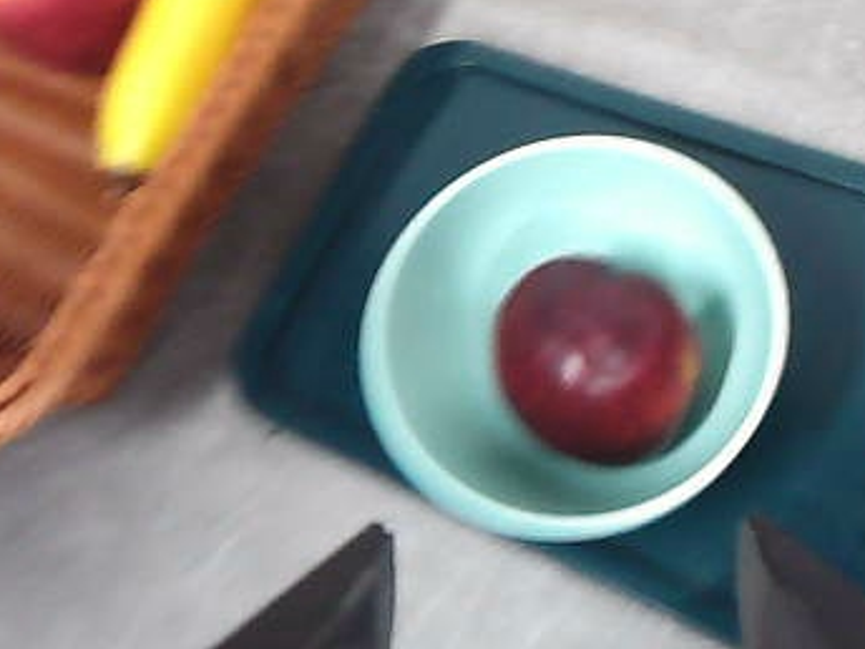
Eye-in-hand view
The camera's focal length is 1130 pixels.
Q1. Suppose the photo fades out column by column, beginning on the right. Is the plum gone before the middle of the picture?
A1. Yes.

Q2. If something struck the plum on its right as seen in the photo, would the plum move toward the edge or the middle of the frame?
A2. The middle.

